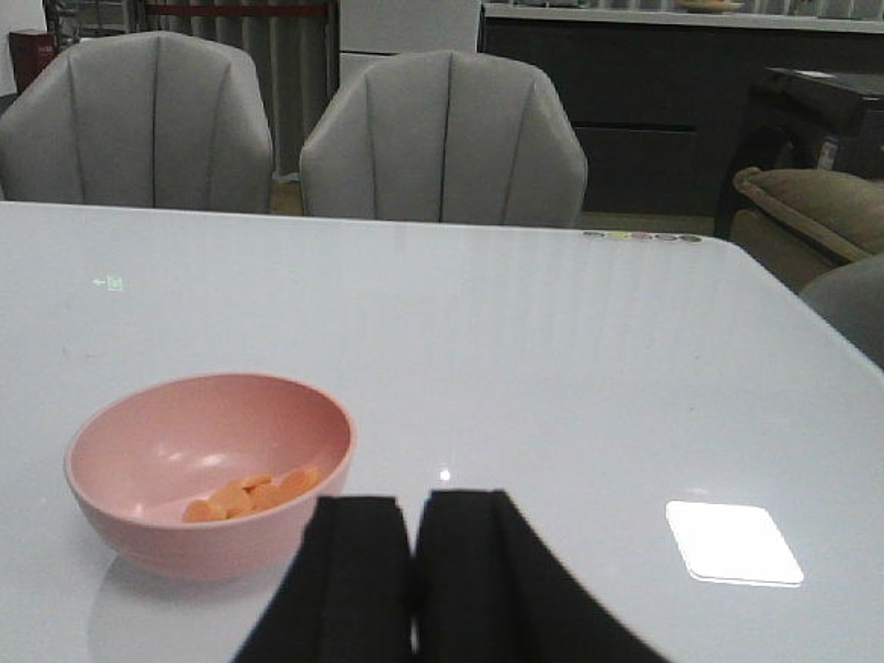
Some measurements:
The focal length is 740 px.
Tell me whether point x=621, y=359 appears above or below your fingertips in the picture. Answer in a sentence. In the picture, point x=621, y=359 is above the fingertips.
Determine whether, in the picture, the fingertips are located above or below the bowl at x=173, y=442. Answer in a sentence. The fingertips appear below the bowl at x=173, y=442 in the picture.
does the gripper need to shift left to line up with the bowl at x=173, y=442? Yes
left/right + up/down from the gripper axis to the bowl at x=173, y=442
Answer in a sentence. To center the bowl at x=173, y=442 on the tool axis, the gripper moves 12.3 cm to the left and 11.7 cm down.
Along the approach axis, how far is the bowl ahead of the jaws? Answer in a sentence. The fingertips would draw level with the bowl after a forward move of 25.6 cm.
